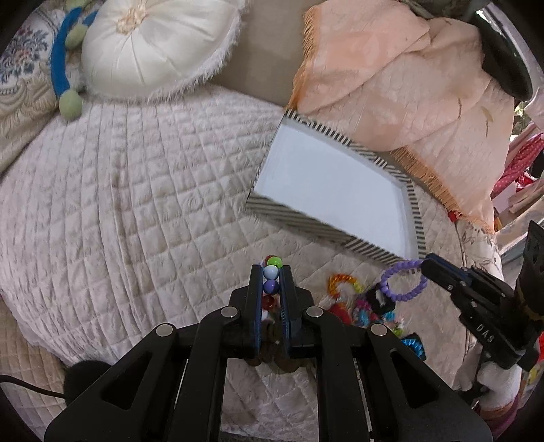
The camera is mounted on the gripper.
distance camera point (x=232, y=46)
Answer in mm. 298 mm from the camera.
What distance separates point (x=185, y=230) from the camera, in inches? Its depth is about 9 in.
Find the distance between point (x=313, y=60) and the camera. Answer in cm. Point (x=313, y=60) sits about 31 cm away.
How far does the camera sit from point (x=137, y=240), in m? That's 0.21 m.
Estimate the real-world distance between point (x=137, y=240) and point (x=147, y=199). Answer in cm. Roughly 6 cm in a straight line.
